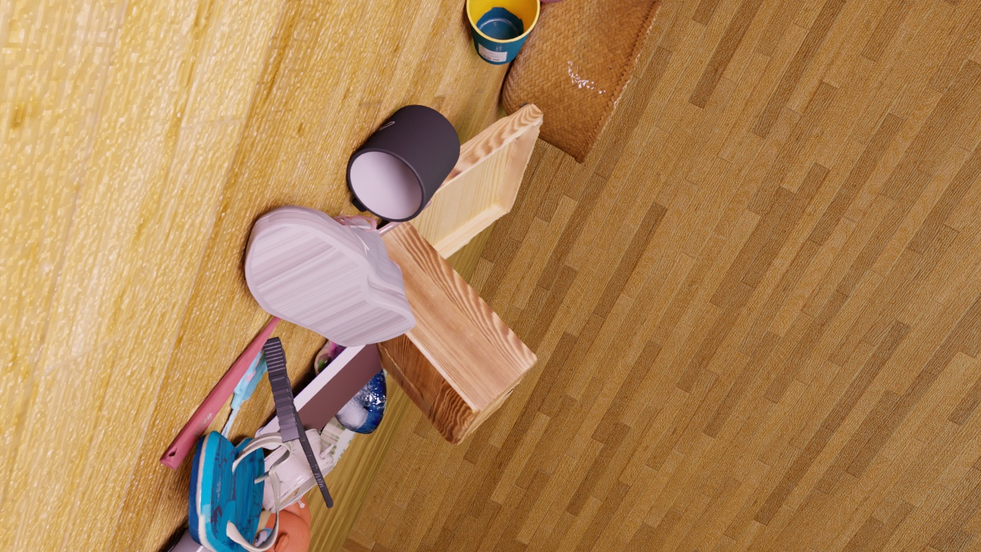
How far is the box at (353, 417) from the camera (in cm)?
120.7
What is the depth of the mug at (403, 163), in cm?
67.5
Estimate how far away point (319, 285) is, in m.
0.543
